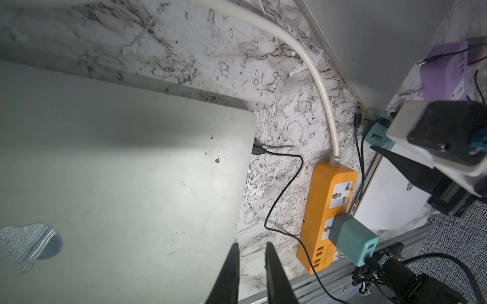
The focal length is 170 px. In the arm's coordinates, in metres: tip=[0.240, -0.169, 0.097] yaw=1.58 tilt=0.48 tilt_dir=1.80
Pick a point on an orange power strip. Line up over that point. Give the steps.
Orange power strip: at (332, 185)
Going straight down, the gripper lands at: (212, 186)
Error right in the image ≈ 0.139 m
Error up in the image ≈ -0.024 m
Image right, in the arm's axes = (cos(yaw), sin(yaw)) = (cos(1.58), sin(1.58)) = (-0.009, 1.000)
Image up, in the arm's axes = (-sin(yaw), cos(yaw)) = (-1.000, -0.009)
Move = error right * image right + error up * image up = 0.139 * (-0.009, 1.000) + (-0.024) * (-1.000, -0.009) = (0.023, 0.139) m
Goal = tip + move = (0.240, -0.169) + (0.023, 0.139) = (0.263, -0.030) m
Length of the move = sqrt(0.023^2 + 0.139^2) = 0.141 m
Lined up already (within 0.02 m)? 0.141 >= 0.02, so no
